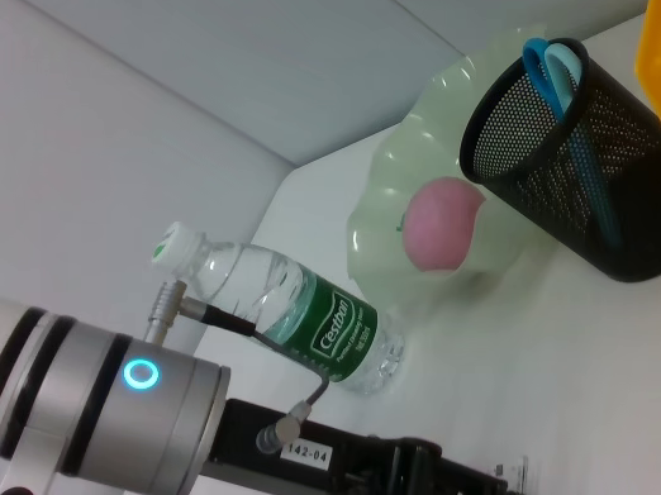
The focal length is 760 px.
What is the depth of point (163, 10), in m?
0.776
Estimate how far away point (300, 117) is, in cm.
87.3
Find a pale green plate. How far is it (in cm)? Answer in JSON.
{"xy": [421, 152], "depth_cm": 59.9}
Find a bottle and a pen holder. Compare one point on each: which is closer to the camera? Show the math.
Bottle: pixel (324, 324), depth ≈ 50.2 cm
Pen holder: pixel (637, 153), depth ≈ 35.8 cm
Depths: 35.8 < 50.2
Closer: pen holder
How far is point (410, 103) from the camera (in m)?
0.761
